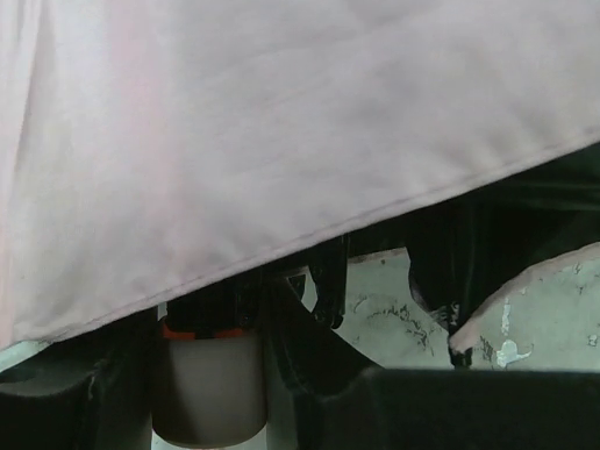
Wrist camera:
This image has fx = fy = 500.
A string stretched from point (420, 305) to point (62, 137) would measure 108 millimetres.
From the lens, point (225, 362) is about 109 millimetres away.
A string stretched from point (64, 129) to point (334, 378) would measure 89 millimetres.
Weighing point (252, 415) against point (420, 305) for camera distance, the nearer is point (252, 415).
